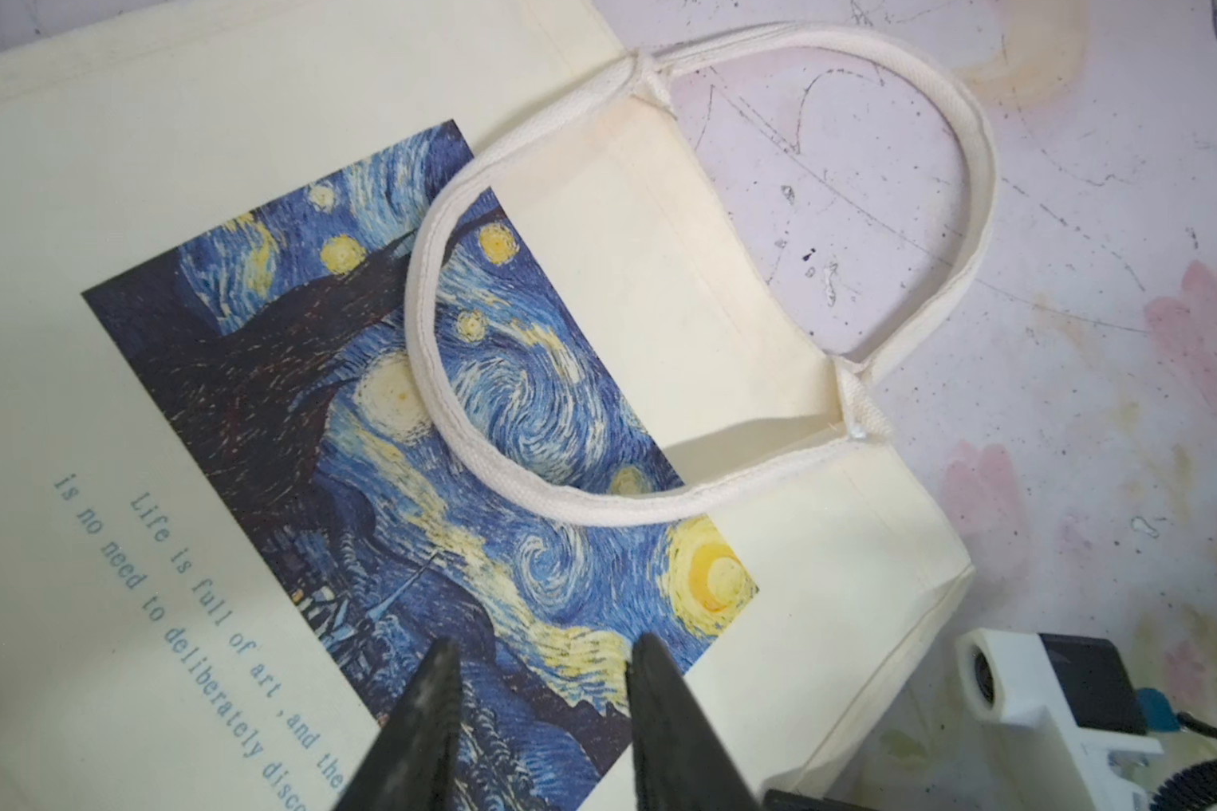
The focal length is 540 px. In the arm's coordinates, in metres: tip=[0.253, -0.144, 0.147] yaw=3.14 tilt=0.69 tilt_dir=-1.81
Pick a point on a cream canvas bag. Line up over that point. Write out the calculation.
Cream canvas bag: at (64, 608)
Going straight down, the gripper lands at: (493, 572)
Gap right in the picture ~ -0.126 m
Gap up in the picture ~ -0.003 m
Picture right, in the arm's axes = (cos(yaw), sin(yaw)) = (cos(3.14), sin(3.14)) = (-1.000, 0.002)
Picture up, in the arm's axes = (-sin(yaw), cos(yaw)) = (-0.002, -1.000)
Move = gap right * picture right + gap up * picture up = -0.126 * (-1.000, 0.002) + (-0.003) * (-0.002, -1.000) = (0.126, 0.003) m
Goal = tip + move = (0.253, -0.144) + (0.126, 0.003) = (0.379, -0.141) m
Distance to move = sqrt(0.126**2 + 0.003**2) = 0.126 m
Already lined up (within 0.02 m)? 0.126 >= 0.02, so no
